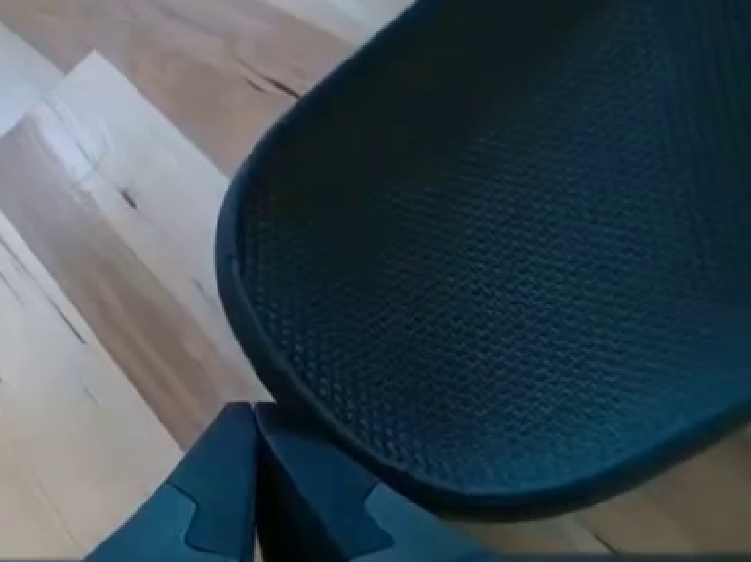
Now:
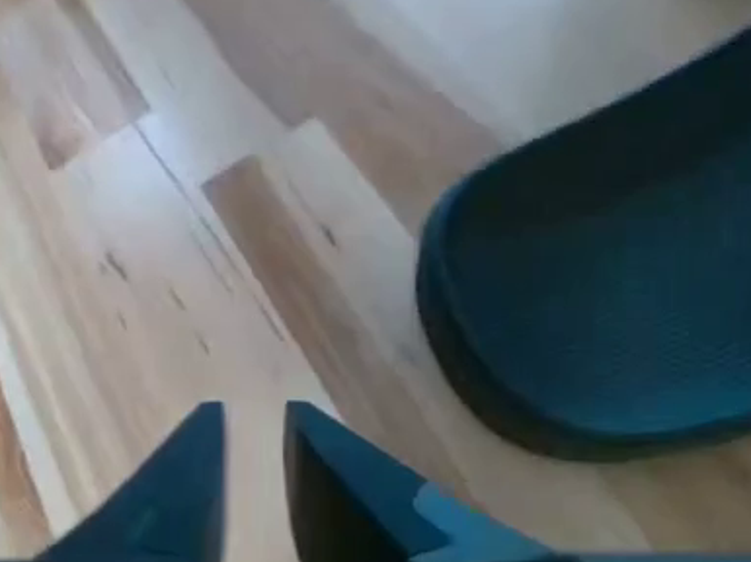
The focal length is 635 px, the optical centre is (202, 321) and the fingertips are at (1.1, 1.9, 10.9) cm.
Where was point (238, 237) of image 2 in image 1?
[22, 224]
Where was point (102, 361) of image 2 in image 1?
out of view
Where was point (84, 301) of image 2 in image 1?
out of view
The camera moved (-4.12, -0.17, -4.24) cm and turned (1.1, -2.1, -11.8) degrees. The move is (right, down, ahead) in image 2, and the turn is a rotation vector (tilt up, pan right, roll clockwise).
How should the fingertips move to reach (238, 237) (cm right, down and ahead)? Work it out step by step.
Match in image 1: (22, 224)
Lens distortion: small
Without the rotation = (22, 224) rotated by (-1.1, 2.1, 11.8) degrees = (69, 205)
Disparity in x = 69 − 238 = -169 px
Pixels from centre = 69 − 202 = -133 px
Depth = (focal length × move right − pixels from centre × move ahead) / disparity = (635 × (-4.12) − (-133) × (-4.24)) / (-169) = (-2616.2 − 563.92) / (-169) = -3180.12 / (-169) = 18.8 cm
Right of the camera = (x − centre x) × depth / focal length = (238 − 202) × 18.8 / 635 = 1.1 cm
Down from the camera = (y − centre y) × depth / focal length = (237 − 321) × 18.8 / 635 = -2.5 cm
Offset = (right, down, depth) − fingertips = (1.1, -2.5, 18.8) − (1.1, 1.9, 10.9) = (0.0, -4.4, 7.9) cm
Between the fingers? no
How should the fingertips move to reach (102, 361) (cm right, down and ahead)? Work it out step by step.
Match in image 1: out of view, so can't triangulate
Depth by eye ≈ 18.6 cm
Right of the camera = (x − centre x) × depth / focal length = (102 − 202) × 18.6 / 635 = -2.9 cm
Down from the camera = (y − centre y) × depth / focal length = (361 − 321) × 18.6 / 635 = 1.2 cm
Offset = (right, down, depth) − fingertips = (-2.9, 1.2, 18.6) − (1.1, 1.9, 10.9) = (-4.0, -0.7, 7.7) cm
Between the fingers? no
